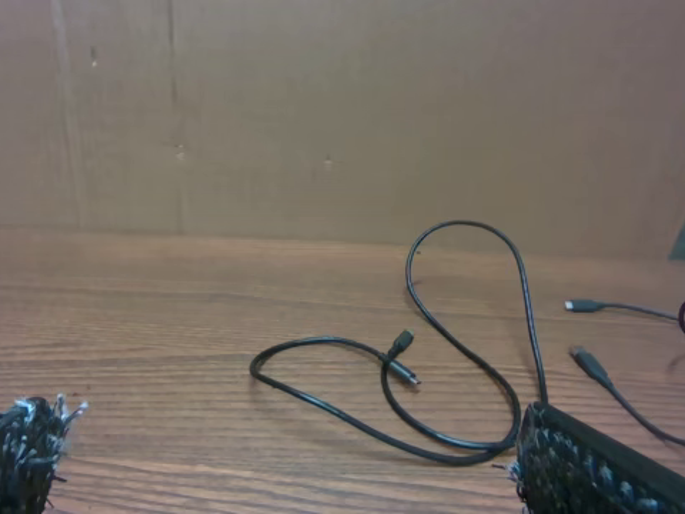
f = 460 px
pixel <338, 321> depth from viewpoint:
0.46 metres.
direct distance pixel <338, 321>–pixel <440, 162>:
0.27 metres.
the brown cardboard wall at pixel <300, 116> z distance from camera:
0.57 metres.
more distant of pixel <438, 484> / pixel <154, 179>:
Pixel <154, 179>.
